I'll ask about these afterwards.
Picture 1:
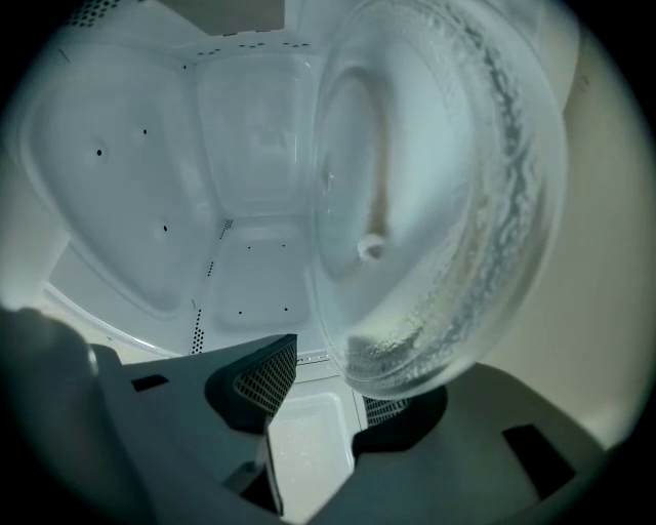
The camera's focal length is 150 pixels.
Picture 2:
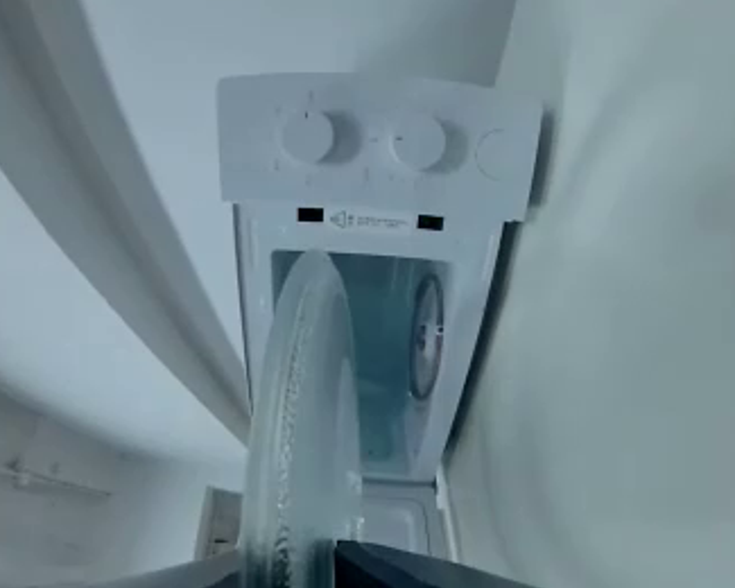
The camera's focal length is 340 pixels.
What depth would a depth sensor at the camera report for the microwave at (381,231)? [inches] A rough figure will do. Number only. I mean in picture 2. 12
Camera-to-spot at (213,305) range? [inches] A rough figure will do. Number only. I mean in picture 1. 7
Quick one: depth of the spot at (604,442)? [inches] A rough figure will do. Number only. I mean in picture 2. 7
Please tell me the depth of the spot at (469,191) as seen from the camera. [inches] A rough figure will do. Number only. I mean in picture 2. 11
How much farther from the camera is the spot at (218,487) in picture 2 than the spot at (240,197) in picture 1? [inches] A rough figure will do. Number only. 95
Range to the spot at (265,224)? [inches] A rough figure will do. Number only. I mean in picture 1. 11
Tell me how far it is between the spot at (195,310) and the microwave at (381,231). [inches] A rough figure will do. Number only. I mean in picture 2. 35
